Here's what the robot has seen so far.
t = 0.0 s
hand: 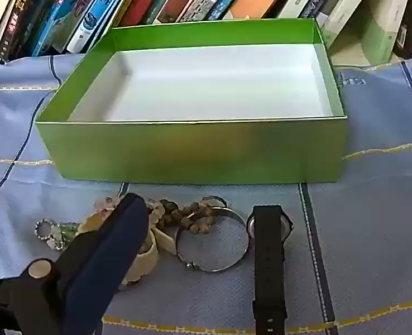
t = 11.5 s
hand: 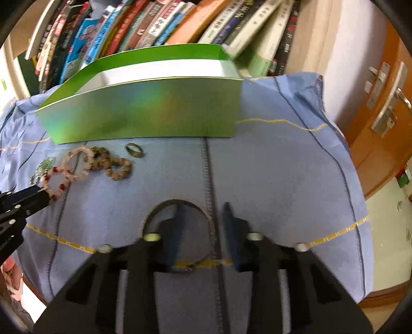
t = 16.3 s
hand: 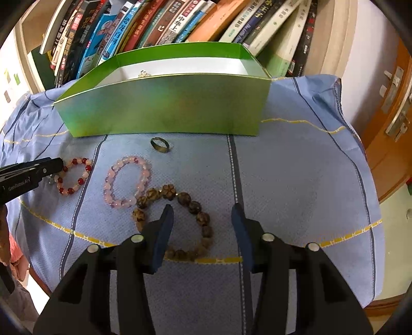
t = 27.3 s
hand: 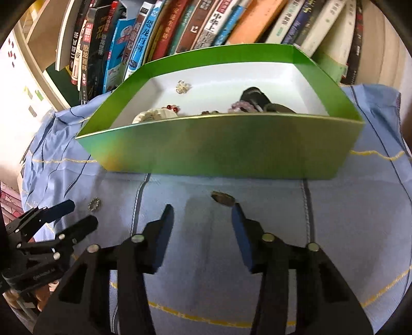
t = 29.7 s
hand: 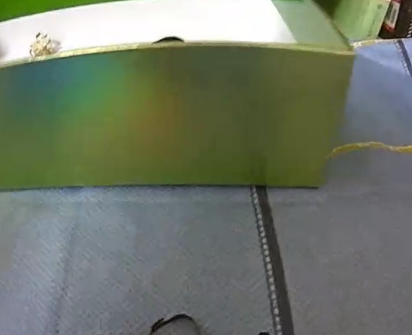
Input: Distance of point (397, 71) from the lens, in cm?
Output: ~29.3 centimeters
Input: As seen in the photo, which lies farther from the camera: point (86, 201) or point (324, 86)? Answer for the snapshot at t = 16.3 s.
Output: Point (324, 86)
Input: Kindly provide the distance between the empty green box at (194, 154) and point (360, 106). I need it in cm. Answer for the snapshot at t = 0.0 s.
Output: ~20.2 centimeters
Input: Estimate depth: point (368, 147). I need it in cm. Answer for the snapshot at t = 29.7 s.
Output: ~20.6 centimeters
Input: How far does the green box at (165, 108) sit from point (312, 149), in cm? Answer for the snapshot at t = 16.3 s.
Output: ~18.2 centimeters
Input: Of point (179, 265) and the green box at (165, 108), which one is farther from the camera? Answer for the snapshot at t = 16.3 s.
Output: The green box at (165, 108)
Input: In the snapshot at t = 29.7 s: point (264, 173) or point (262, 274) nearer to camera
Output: Point (262, 274)
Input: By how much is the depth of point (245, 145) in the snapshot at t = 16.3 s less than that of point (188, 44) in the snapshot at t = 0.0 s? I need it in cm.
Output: 25.6 centimeters
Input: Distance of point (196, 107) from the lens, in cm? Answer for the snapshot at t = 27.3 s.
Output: ~22.8 centimeters
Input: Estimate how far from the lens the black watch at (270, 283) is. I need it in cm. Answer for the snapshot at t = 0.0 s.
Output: ~20.9 centimeters
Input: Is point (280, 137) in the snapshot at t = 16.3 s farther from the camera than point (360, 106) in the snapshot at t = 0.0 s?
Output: No
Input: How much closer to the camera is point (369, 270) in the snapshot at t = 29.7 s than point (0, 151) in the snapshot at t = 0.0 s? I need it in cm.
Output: 24.9 centimeters
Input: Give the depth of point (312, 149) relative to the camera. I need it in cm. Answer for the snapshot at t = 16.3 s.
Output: ~16.5 centimeters
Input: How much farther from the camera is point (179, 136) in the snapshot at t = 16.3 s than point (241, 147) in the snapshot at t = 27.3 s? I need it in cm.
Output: 7.0 centimeters
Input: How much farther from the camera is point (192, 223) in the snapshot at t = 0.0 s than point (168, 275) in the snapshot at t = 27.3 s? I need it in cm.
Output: 16.6 centimeters
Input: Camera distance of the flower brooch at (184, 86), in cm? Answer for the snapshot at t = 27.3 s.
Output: ~25.8 centimeters
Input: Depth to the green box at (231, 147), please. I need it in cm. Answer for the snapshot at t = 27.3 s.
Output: ~11.0 centimeters
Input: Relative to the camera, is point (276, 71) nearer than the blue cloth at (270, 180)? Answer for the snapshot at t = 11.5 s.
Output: No
